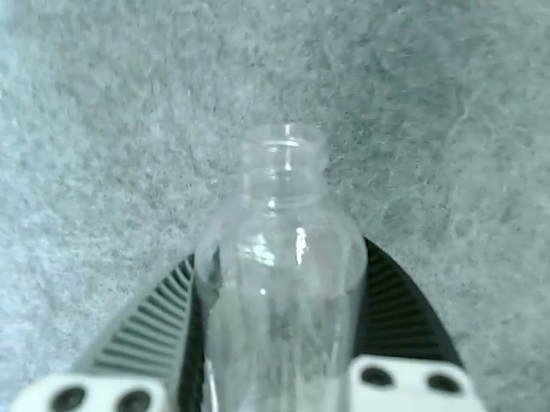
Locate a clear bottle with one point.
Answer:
(283, 197)

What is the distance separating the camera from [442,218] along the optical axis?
0.247m

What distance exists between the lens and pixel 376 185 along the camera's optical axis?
238mm

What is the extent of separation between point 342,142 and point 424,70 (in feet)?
0.195

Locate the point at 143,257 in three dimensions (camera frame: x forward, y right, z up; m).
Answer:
(0.246, -0.078, -0.034)

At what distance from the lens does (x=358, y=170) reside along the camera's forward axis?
9.24 inches

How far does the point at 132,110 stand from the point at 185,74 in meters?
0.036

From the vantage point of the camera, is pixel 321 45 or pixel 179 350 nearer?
pixel 179 350

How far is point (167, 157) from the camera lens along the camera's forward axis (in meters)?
0.229

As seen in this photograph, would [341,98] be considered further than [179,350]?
Yes

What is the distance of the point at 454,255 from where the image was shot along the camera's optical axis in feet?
0.840

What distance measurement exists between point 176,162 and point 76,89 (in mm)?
67

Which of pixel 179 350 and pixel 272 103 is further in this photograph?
pixel 272 103

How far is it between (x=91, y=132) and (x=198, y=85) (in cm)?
6.7

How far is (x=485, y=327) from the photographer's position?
279 mm

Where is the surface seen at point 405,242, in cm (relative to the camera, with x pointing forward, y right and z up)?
(25.2, 8.9, -2.6)

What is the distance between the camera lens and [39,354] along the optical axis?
271mm

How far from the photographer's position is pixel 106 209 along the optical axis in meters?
0.236
